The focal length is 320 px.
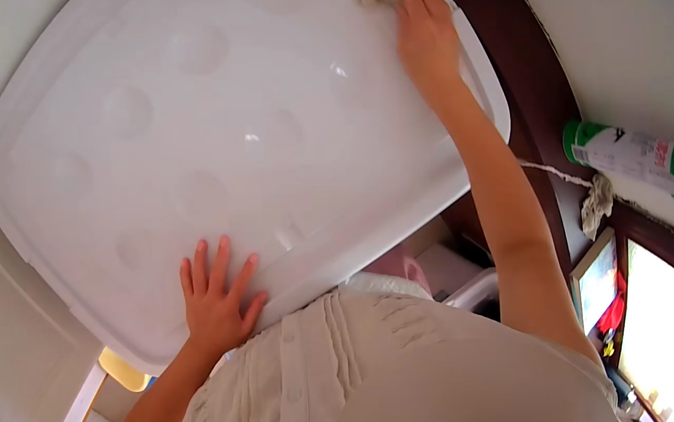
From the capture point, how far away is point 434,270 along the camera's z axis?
1.291m

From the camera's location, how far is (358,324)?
324 mm

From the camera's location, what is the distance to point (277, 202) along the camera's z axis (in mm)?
413

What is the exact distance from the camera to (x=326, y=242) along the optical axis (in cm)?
44.1

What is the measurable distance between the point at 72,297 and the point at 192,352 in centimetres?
23.8

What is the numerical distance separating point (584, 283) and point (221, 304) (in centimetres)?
72.7

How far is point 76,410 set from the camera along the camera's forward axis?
2.747 feet

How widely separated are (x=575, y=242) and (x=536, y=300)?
40.9 centimetres

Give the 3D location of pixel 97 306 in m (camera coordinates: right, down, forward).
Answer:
(-0.381, 0.145, 0.395)

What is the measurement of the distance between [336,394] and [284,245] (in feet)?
0.748

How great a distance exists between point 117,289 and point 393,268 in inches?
19.67

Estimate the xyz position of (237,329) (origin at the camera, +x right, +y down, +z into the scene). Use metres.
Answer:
(-0.136, 0.163, 0.410)

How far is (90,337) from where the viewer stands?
0.438 meters

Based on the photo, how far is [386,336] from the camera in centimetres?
29.8

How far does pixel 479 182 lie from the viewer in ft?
1.172

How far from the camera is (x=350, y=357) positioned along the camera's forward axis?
0.942 feet

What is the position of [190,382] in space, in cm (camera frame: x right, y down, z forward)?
(-19.7, 23.6, 36.4)
